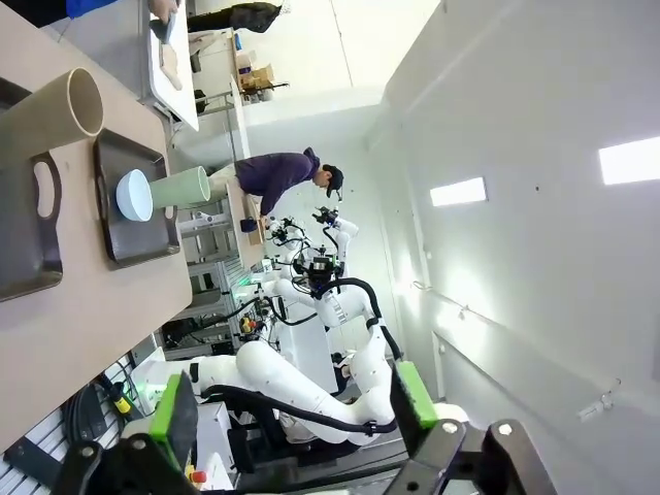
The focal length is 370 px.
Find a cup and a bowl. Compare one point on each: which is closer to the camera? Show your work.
Cup: at (184, 188), depth ≈ 83.8 cm
Bowl: at (134, 193), depth ≈ 69.4 cm
Comparison: 69.4 < 83.8
Closer: bowl
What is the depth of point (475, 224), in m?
2.889
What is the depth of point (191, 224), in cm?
246.1
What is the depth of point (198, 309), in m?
2.400
